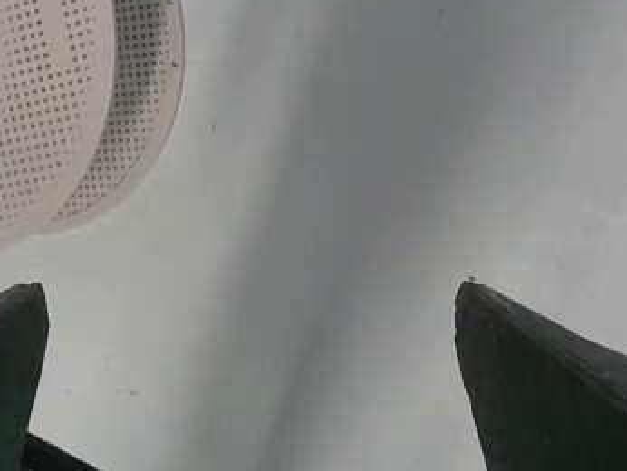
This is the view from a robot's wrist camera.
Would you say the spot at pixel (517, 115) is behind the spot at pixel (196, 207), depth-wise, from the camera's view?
No
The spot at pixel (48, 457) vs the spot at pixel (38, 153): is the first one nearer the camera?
No
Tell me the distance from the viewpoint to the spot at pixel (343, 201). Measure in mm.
332 millimetres
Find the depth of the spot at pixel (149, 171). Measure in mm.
357 millimetres
